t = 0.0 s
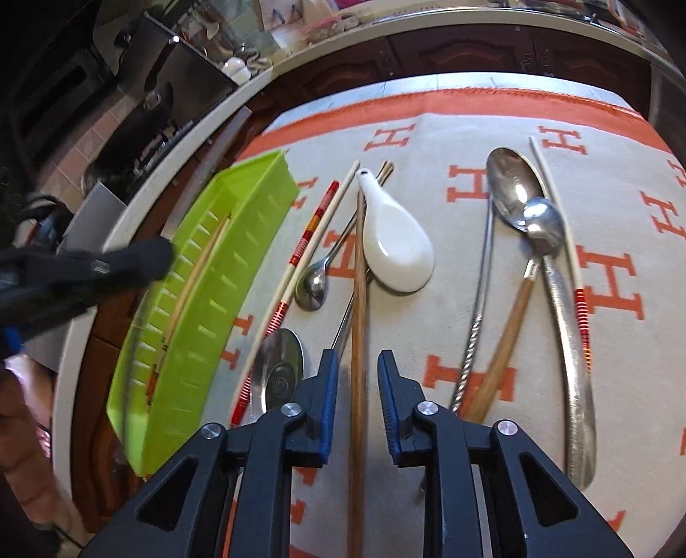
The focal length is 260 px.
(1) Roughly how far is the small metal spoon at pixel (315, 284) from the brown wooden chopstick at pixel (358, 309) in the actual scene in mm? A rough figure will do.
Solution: Around 43 millimeters
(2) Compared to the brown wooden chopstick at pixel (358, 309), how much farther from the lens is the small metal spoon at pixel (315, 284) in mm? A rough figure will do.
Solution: Around 28 millimeters
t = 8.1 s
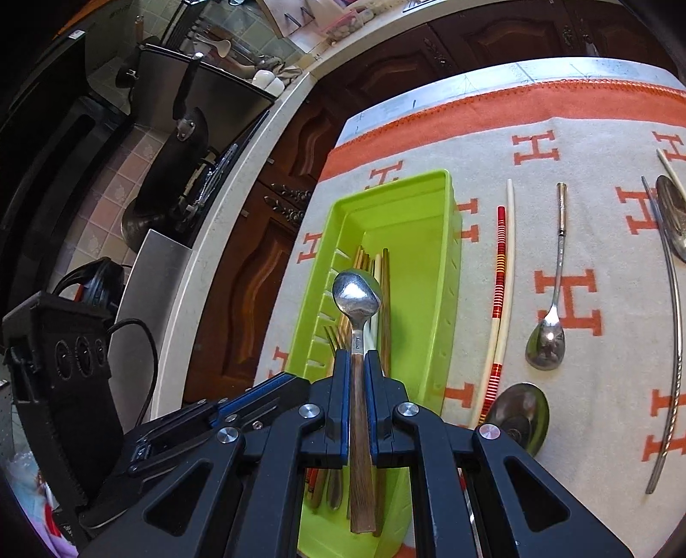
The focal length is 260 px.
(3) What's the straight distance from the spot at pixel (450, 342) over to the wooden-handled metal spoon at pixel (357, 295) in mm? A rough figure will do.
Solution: Around 71 millimeters
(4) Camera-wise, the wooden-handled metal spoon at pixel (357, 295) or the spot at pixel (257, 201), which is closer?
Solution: The wooden-handled metal spoon at pixel (357, 295)
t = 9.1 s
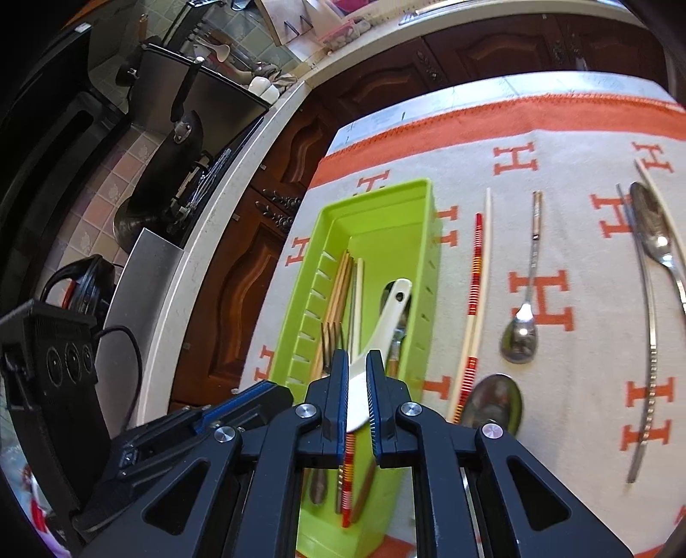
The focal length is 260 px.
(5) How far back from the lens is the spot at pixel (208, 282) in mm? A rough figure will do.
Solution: Around 387 millimeters
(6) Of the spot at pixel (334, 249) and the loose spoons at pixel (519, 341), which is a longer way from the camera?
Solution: The spot at pixel (334, 249)
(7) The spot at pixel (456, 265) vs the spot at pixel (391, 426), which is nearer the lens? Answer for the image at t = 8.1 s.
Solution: The spot at pixel (391, 426)
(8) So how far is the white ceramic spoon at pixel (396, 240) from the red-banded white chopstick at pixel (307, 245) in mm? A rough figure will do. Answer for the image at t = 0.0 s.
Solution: Around 80 millimeters
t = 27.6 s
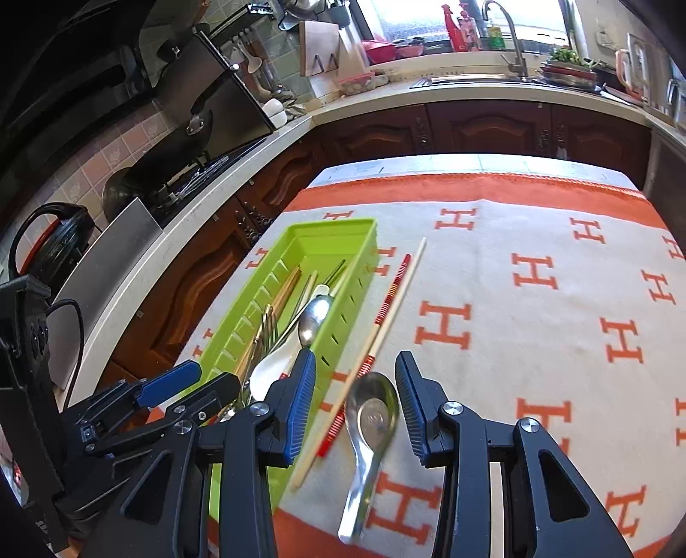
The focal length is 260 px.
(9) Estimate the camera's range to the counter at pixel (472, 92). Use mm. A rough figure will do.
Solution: Around 490 millimeters
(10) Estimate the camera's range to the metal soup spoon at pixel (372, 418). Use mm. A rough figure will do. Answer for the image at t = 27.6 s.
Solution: Around 177 millimeters
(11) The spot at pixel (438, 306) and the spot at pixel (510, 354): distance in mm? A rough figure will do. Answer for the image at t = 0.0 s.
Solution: Around 47 millimeters
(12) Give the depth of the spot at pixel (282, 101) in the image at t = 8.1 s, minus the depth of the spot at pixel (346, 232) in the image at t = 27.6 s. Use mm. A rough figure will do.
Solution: 204 millimeters
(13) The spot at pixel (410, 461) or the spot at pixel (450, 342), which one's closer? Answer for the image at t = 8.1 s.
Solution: The spot at pixel (410, 461)
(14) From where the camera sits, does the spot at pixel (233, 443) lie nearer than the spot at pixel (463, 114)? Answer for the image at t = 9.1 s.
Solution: Yep
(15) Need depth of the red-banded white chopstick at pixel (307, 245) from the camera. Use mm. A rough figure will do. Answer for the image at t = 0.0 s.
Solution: Around 198 millimeters
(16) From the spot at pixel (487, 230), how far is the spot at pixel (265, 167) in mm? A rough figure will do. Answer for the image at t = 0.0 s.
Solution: Around 215 millimeters
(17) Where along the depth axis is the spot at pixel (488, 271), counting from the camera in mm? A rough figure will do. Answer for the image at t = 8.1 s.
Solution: Around 173 millimeters
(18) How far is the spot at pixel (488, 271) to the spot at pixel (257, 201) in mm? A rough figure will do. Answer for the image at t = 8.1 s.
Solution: Around 419 millimeters
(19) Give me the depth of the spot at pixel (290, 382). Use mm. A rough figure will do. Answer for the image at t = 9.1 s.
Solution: Around 214 millimeters
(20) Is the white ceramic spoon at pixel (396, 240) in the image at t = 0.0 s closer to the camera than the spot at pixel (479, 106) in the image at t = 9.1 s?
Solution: Yep
